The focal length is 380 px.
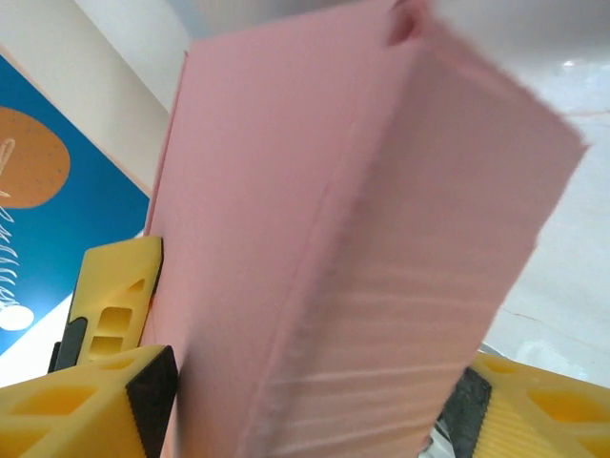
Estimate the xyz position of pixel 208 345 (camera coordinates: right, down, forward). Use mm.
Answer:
(-21, 26, 83)

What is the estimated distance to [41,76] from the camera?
1.870 ft

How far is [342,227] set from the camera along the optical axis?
50 mm

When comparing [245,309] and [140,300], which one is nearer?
[245,309]

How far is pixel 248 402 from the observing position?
61mm

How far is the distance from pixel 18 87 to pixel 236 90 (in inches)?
25.49

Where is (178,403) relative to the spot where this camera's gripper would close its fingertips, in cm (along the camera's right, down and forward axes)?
(-3.3, 1.1, 0.1)

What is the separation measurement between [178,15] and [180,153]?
0.551ft

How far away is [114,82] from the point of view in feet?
2.032

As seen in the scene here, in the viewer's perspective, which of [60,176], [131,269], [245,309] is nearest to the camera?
[245,309]

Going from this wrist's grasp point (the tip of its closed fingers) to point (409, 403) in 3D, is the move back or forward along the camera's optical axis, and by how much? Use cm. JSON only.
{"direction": "back", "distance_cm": 2.3}

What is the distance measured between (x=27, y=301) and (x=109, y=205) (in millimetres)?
215

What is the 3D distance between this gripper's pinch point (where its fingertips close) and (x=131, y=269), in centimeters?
8.4

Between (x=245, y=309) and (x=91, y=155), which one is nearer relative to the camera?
(x=245, y=309)

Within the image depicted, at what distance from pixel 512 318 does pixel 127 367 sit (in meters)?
0.211

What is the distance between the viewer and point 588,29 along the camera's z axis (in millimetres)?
80

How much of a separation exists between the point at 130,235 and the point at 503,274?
725 millimetres

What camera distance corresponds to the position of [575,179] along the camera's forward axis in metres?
0.111

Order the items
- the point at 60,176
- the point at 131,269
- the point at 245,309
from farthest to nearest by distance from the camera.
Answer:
the point at 60,176 > the point at 131,269 > the point at 245,309

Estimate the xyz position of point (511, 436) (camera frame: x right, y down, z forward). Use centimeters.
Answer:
(3.6, 3.5, 6.3)

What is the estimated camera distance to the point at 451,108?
0.154 ft

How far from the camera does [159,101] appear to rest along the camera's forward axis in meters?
0.647

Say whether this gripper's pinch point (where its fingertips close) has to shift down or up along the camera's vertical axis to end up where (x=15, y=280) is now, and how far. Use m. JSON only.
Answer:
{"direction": "down", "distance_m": 0.053}

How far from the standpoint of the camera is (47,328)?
677 millimetres

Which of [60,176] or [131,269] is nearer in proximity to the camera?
[131,269]

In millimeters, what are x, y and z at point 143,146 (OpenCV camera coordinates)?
(-287, -148, 669)

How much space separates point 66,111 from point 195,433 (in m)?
0.672
